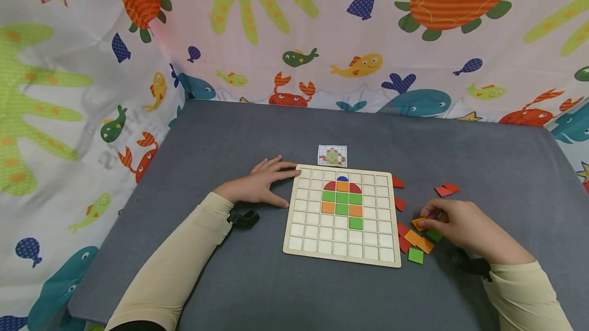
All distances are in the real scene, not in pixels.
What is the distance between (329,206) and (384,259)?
5.84 inches

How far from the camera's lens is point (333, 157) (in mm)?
551

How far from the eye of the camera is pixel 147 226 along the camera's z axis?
47.9 centimetres

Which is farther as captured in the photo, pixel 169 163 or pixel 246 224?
pixel 169 163

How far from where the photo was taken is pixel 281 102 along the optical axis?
2.118 ft

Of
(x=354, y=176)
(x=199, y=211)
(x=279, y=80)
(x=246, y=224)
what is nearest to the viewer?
(x=199, y=211)

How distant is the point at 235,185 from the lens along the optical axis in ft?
1.441

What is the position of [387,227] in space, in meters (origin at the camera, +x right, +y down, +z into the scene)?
(0.189, 0.138, 0.449)

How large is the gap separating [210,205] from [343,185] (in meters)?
0.283

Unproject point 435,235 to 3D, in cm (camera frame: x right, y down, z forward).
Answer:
(28.2, 15.4, 44.2)

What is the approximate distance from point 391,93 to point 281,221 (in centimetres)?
44.5

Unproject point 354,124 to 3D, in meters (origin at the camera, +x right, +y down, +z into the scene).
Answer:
(0.164, -0.122, 0.601)

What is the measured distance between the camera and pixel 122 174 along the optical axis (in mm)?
478

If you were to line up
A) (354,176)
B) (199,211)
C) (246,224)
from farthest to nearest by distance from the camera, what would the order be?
1. (354,176)
2. (246,224)
3. (199,211)

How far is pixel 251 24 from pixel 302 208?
44.1 cm

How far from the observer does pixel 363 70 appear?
523mm

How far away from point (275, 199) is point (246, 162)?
156 mm

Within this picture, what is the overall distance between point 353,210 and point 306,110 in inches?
13.40

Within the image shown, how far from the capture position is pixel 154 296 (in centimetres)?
33.5

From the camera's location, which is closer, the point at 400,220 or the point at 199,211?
the point at 199,211

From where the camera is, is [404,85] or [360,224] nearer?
[360,224]

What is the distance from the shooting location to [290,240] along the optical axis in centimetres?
44.7

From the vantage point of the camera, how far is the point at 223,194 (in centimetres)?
42.0
